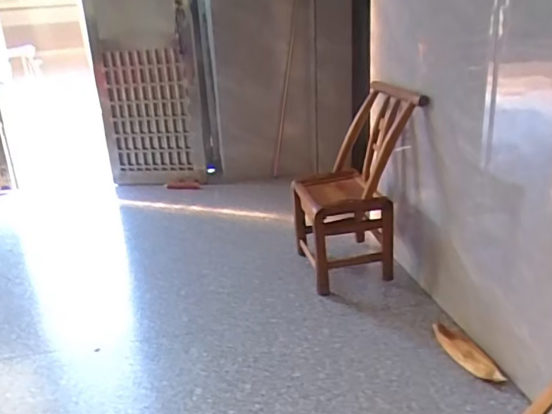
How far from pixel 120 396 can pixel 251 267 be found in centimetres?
67.6

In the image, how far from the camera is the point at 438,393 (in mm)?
1207

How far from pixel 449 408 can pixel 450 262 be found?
0.43 m

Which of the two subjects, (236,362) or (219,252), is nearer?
(236,362)

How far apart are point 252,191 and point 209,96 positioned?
0.54 metres

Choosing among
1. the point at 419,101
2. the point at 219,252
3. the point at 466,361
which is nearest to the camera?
the point at 466,361

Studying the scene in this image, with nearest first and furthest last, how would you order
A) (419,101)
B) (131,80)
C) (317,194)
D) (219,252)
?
(419,101) → (317,194) → (219,252) → (131,80)

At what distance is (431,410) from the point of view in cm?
115.8

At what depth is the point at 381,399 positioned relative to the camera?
1192mm

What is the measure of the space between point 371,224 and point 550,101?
54.58 inches

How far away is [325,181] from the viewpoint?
1.70 meters

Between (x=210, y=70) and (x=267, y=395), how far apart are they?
5.342 ft

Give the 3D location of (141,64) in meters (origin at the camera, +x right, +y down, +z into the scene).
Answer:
(-0.599, -0.634, 2.204)

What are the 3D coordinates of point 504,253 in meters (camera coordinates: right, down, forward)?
(0.629, 0.127, 1.430)

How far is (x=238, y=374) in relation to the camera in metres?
1.29

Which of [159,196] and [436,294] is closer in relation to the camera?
[436,294]

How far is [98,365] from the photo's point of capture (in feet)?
4.32

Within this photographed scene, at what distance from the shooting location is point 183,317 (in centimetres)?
151.2

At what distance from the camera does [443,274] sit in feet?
4.86

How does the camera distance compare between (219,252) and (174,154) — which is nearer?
(219,252)

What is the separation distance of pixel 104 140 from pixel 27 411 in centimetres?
149.8

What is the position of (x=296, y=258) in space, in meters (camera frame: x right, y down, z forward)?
(0.074, 0.184, 1.828)

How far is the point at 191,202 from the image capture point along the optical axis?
8.194ft
